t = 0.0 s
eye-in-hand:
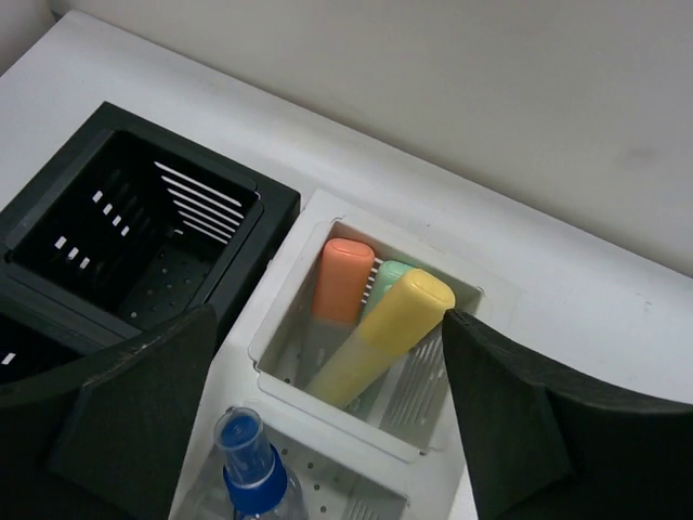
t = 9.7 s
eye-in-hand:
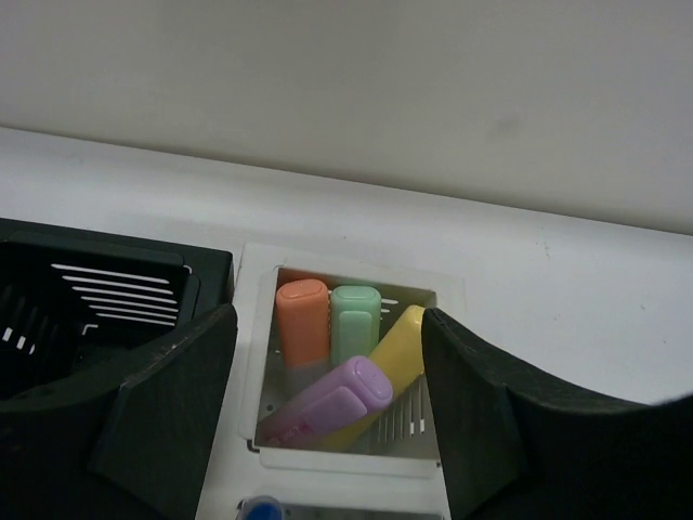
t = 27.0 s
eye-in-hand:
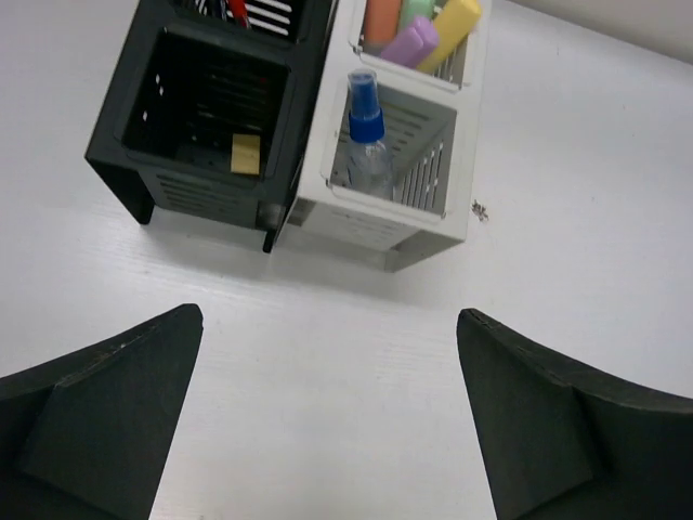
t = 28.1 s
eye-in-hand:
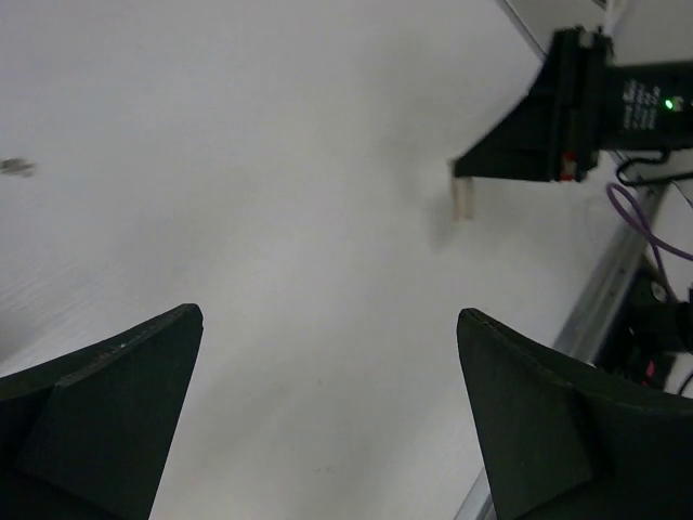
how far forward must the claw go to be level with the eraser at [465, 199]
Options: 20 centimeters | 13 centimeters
20 centimeters
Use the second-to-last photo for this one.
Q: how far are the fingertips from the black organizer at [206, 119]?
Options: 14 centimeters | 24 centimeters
24 centimeters
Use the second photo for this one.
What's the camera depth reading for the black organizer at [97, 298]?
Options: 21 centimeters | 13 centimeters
21 centimeters
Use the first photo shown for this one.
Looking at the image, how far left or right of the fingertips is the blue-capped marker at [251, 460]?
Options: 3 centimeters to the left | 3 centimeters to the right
3 centimeters to the left
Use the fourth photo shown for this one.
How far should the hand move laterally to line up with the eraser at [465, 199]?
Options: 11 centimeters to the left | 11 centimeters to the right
11 centimeters to the right
